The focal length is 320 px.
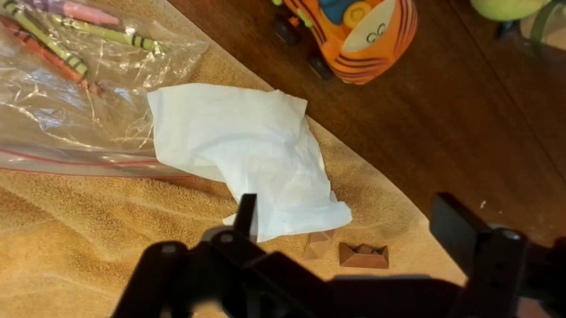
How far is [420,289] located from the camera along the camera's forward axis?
0.091m

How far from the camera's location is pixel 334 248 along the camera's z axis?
39.5 centimetres

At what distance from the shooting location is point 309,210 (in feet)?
1.001

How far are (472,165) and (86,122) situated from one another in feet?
1.287

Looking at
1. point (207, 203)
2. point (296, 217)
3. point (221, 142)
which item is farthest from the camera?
point (207, 203)

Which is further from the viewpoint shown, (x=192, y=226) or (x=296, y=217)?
(x=192, y=226)

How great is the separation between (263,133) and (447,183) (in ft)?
0.774

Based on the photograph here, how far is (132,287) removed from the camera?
91 mm

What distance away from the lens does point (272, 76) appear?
0.988 feet

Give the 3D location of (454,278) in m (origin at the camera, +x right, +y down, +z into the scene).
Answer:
(0.236, 0.164, 0.450)

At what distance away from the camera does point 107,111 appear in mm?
273

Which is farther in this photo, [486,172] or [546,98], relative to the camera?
[486,172]

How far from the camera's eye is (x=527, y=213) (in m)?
0.411

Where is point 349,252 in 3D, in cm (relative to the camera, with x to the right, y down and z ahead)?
(7.8, 11.0, 38.8)

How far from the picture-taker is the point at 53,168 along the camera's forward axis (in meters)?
0.273

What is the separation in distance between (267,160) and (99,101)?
0.149m

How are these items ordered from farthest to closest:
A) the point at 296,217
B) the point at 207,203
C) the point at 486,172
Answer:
the point at 486,172 > the point at 207,203 > the point at 296,217

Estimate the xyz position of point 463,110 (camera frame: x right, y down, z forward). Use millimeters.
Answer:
(186, -53, 336)

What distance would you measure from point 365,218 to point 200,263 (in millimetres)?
295

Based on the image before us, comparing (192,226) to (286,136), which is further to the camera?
(192,226)

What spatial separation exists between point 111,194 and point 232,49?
0.177 meters

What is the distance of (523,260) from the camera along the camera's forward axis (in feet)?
0.311

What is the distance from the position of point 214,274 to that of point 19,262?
1.194 feet
